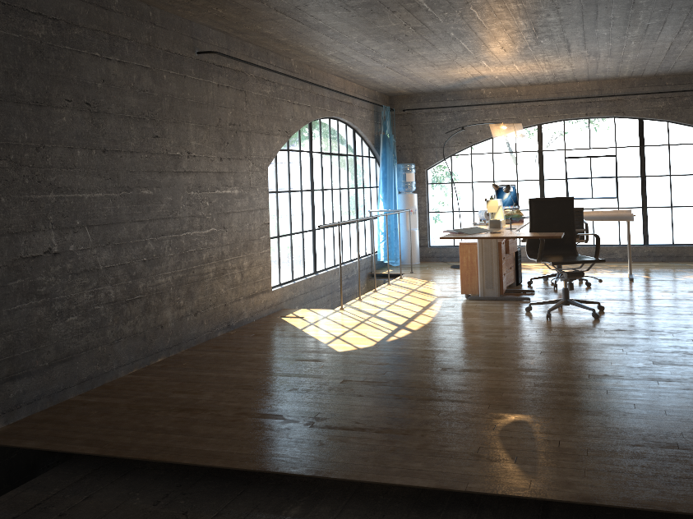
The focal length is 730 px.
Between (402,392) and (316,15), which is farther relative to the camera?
(316,15)

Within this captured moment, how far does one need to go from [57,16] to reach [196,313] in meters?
2.46

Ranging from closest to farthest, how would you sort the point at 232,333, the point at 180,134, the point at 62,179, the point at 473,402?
the point at 473,402 → the point at 62,179 → the point at 180,134 → the point at 232,333

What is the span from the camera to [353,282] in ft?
30.2

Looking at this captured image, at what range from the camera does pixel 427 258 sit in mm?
10885

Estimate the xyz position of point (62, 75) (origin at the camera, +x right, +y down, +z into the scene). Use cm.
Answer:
(-167, -108, 421)

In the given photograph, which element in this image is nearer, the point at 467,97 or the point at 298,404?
the point at 298,404

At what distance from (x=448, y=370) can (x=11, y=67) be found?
10.2 ft

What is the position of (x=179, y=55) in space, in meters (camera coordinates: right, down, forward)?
(-1.26, -1.54, 5.37)

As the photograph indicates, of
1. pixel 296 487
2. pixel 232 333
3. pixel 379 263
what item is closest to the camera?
pixel 296 487

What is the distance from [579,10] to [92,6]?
365cm

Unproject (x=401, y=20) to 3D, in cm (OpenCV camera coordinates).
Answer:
(45, -194, 571)

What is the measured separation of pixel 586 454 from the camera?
3.20 m

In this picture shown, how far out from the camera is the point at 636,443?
3304 millimetres

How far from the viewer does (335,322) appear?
6.41 m

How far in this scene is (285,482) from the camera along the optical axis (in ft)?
10.7

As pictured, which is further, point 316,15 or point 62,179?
point 316,15

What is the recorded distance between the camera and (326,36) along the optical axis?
6264mm

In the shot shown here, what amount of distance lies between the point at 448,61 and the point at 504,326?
3.28 m

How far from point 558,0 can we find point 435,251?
591cm

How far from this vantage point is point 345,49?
22.7 feet

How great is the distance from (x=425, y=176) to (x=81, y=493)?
8.18 m

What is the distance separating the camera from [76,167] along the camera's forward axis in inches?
172
